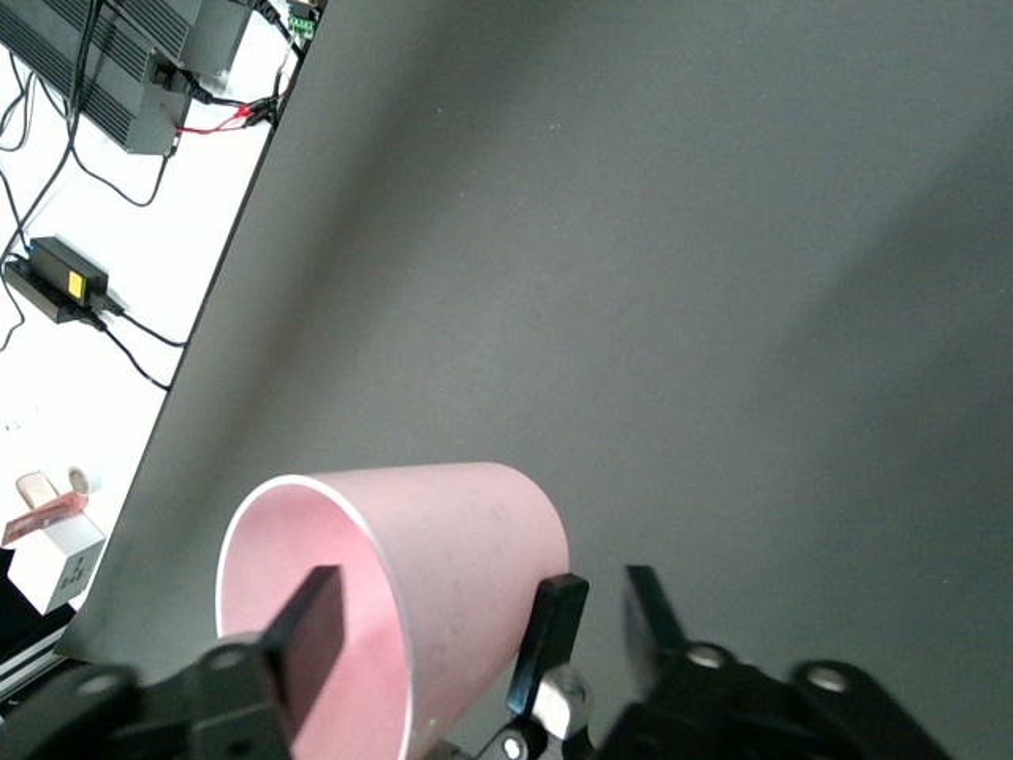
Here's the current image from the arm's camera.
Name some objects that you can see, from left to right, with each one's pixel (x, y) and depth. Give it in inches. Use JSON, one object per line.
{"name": "black power adapter", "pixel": [49, 258], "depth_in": 30.6}
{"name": "white box", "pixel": [56, 564], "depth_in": 36.5}
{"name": "black power adapter", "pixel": [56, 304], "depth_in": 30.8}

